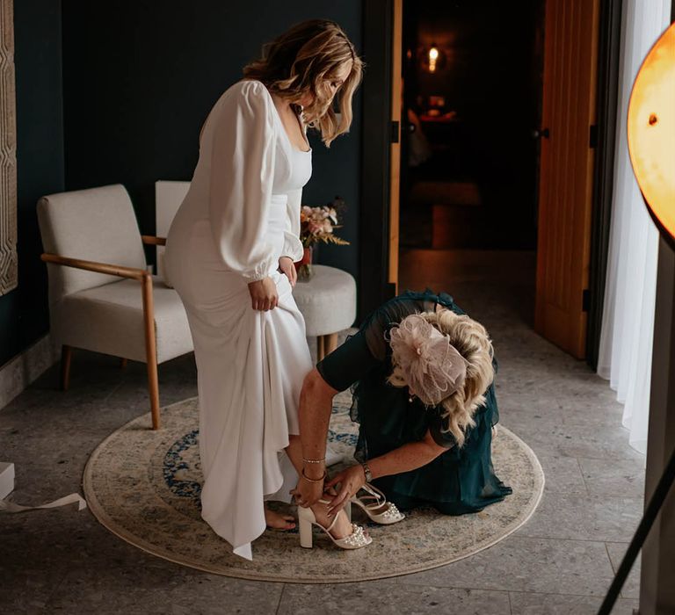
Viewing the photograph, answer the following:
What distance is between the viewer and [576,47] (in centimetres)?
491

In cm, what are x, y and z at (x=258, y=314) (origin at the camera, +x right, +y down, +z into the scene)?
(-22, 2, 286)

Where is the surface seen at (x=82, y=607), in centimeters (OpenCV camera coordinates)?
(-67, 79, 262)

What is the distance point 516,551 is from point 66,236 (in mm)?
2429

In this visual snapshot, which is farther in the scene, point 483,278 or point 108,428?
point 483,278

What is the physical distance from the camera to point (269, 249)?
9.15 feet

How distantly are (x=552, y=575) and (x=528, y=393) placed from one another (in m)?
1.73

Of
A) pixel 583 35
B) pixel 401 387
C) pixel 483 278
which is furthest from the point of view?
pixel 483 278

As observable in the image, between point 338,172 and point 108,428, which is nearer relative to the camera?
point 108,428

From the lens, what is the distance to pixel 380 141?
5242 mm

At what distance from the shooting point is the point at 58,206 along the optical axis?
4.35 meters

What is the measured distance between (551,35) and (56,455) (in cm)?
335

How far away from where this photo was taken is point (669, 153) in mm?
1634

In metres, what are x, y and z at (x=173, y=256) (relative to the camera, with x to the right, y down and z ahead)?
(-0.48, -0.15, 2.96)

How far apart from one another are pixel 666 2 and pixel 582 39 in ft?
3.27

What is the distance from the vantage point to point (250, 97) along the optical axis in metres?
2.68

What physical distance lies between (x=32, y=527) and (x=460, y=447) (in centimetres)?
136

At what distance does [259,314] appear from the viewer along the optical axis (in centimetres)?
286

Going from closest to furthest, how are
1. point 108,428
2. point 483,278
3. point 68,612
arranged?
point 68,612 < point 108,428 < point 483,278

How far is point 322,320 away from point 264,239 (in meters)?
1.77

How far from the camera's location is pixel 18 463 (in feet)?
11.8

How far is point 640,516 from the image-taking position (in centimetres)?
318

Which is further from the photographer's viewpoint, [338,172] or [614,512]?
[338,172]
